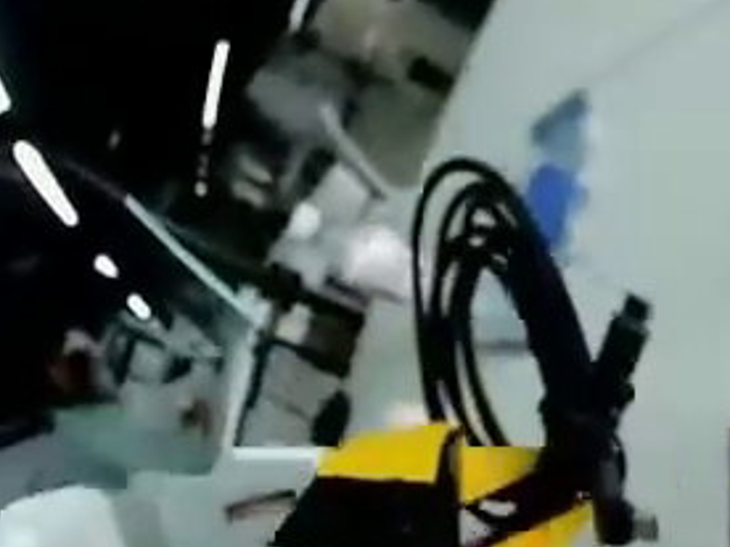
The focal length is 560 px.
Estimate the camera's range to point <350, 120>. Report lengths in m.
4.627 m, roughly.
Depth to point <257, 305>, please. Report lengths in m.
Roughly 0.792 m from the viewpoint.
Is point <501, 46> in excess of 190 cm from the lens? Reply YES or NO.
NO.
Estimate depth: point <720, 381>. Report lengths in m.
Close to 0.215 m.
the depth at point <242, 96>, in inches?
About 185.3 in.
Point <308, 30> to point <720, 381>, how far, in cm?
My estimate is 468.6 cm.
